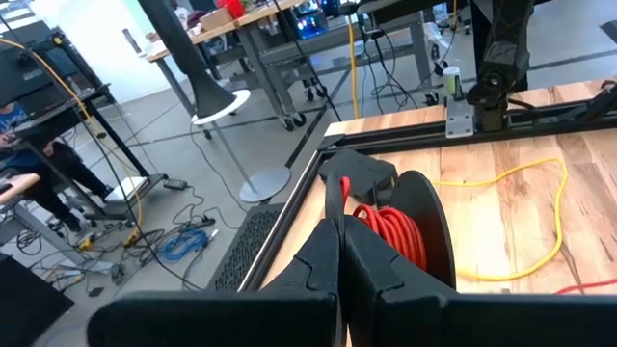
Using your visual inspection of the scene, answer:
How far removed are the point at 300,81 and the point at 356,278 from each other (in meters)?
3.36

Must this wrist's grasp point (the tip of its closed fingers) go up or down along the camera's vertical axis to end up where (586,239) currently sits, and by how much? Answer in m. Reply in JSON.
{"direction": "down", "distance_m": 0.060}

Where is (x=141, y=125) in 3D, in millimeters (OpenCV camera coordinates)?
(-2509, -750, 4587)

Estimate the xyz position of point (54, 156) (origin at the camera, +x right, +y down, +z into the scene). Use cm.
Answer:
(-192.7, -14.9, 231.8)

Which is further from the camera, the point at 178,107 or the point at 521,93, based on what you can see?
the point at 178,107

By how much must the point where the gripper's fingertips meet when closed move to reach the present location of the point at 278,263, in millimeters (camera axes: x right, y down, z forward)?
(-68, 135, 442)

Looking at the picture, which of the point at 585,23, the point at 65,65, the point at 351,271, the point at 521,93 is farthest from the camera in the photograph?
the point at 585,23

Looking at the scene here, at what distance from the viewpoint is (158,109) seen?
492.5 cm

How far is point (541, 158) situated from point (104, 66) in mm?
6272

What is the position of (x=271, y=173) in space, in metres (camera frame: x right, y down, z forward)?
(-0.290, -0.018, 2.296)

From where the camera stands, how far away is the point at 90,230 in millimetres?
2673

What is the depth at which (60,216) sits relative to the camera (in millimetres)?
2505

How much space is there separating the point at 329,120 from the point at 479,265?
7.687 ft

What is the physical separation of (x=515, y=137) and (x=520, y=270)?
0.29m

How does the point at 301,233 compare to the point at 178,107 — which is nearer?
the point at 301,233

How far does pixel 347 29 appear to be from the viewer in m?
2.10

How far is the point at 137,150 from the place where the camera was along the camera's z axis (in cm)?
390.2

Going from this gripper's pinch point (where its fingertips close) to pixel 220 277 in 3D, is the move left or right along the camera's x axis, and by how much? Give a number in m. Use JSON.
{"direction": "left", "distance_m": 0.257}

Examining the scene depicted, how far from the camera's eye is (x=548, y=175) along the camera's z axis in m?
0.48

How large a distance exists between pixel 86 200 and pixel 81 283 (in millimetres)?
688

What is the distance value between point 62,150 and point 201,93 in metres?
1.42

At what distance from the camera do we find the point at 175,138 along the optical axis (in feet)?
12.69

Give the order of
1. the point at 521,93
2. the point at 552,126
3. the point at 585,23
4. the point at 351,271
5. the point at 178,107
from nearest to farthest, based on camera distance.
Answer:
1. the point at 351,271
2. the point at 552,126
3. the point at 521,93
4. the point at 585,23
5. the point at 178,107

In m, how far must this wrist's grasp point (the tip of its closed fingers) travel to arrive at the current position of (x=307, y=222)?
0.51

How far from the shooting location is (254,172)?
2.45m

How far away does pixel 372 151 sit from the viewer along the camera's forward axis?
0.70 m

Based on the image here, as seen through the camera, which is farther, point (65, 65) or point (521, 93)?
point (65, 65)
